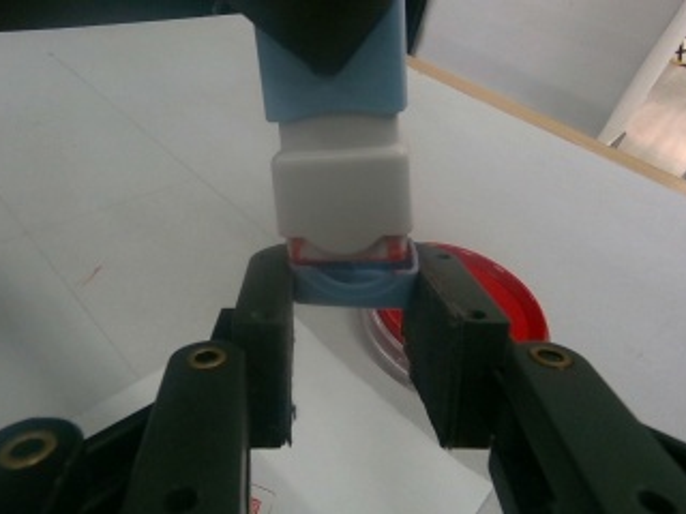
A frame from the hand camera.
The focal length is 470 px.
### Where along the depth axis is the surface at (x=537, y=198), counting from the camera?
319 mm

### So is the blue-and-white stamp at (x=341, y=161) further from the camera than 39 mm, would you say?
yes

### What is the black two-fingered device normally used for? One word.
Gripping

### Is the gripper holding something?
Yes, a blue and white object.

### Give the 3D distance separating the blue-and-white stamp at (x=341, y=161) and the surface at (x=560, y=217).
262 mm

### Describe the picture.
A black robotic gripper holds a blue and white object above a white surface, with a round red item behind it.

